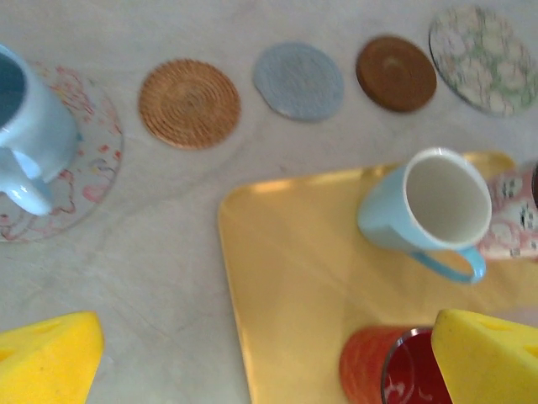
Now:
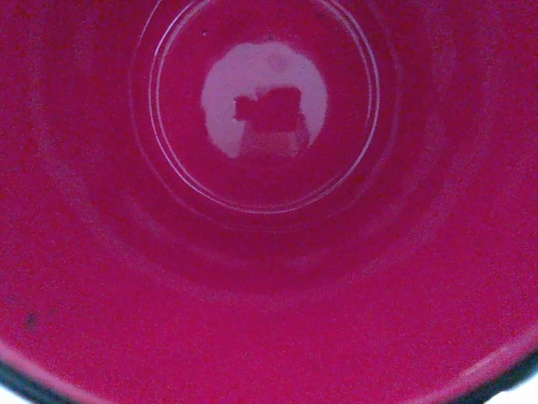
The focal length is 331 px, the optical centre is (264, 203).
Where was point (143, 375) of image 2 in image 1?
on the gripper
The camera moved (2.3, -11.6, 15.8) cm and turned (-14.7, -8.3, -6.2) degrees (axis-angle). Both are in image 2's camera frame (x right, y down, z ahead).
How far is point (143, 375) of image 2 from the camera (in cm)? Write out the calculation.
Match in image 1: it moves with the camera, so can't triangulate
Depth by eye ≈ 5.8 cm
